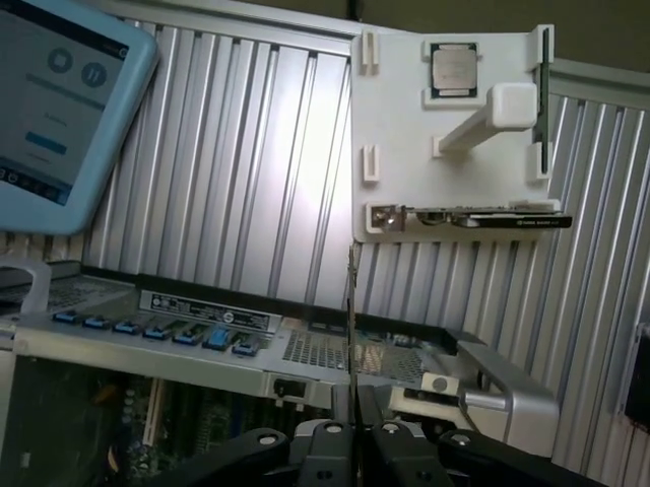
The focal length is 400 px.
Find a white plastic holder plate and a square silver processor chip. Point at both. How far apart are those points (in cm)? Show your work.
White plastic holder plate: pixel (396, 124), depth ≈ 39.8 cm
Square silver processor chip: pixel (454, 61), depth ≈ 38.3 cm
Offset in the image plane ≈ 7.8 cm
Depth offset = 39.8 - 38.3 = 1.5 cm
Distance = sqrt(offset in the image plane^2 + depth offset^2) = sqrt(7.8^2 + 1.5^2) = 7.9 cm
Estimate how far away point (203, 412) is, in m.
0.40
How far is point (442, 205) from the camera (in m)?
0.40
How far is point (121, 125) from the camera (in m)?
0.38
